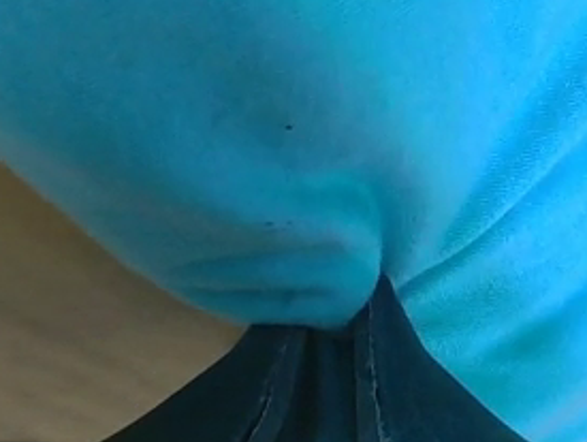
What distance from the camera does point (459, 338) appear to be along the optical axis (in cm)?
17.6

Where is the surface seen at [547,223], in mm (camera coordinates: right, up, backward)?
(52, 0, -168)

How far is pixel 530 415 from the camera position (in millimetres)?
213

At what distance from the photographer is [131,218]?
128 millimetres

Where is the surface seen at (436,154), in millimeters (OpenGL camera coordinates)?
(24, 11, -140)

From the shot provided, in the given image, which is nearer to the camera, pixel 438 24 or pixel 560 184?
pixel 438 24

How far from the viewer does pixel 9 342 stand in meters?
0.144

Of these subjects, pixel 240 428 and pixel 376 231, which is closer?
pixel 240 428

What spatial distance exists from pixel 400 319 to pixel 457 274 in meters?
0.054

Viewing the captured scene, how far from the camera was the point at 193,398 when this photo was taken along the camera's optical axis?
8.9 centimetres

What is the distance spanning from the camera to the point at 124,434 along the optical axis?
0.075 m

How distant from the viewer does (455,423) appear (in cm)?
8.0

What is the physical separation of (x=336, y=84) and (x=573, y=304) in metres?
0.097

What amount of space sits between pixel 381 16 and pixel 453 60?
0.056ft

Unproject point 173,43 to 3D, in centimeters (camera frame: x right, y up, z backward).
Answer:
(-1.6, 2.4, -11.3)

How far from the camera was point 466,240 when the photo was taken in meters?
0.156

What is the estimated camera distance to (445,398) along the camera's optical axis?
0.086 m

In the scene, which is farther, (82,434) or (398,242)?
(82,434)

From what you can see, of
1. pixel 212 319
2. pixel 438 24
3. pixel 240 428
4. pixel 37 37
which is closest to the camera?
pixel 240 428

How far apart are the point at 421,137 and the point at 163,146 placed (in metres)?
0.042

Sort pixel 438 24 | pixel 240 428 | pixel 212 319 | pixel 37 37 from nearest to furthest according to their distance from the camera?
1. pixel 240 428
2. pixel 37 37
3. pixel 438 24
4. pixel 212 319

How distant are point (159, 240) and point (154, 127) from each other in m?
0.020

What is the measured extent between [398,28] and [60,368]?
0.083 meters
